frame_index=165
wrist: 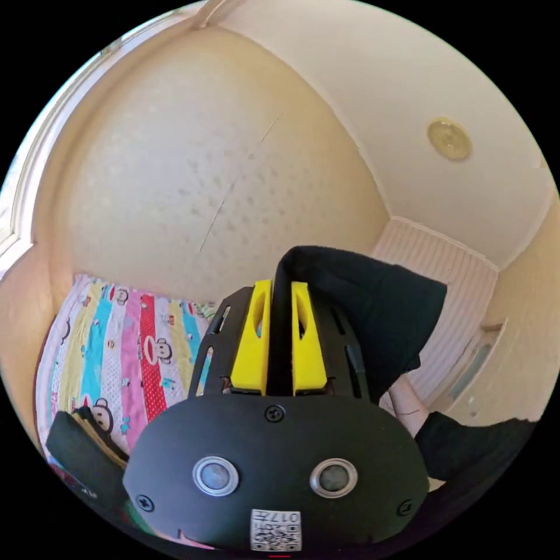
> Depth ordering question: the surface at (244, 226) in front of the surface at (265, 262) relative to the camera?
Yes
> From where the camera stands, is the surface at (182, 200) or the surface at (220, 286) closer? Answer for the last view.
The surface at (182, 200)
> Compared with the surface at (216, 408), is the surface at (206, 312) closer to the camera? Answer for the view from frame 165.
No
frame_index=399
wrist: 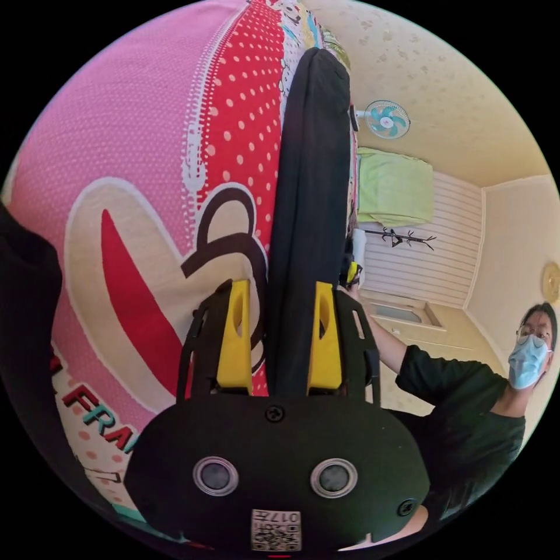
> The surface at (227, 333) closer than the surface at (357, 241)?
Yes
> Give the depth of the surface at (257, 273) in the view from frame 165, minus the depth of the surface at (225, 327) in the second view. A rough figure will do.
5 feet
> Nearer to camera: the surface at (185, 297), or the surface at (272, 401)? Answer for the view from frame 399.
The surface at (272, 401)
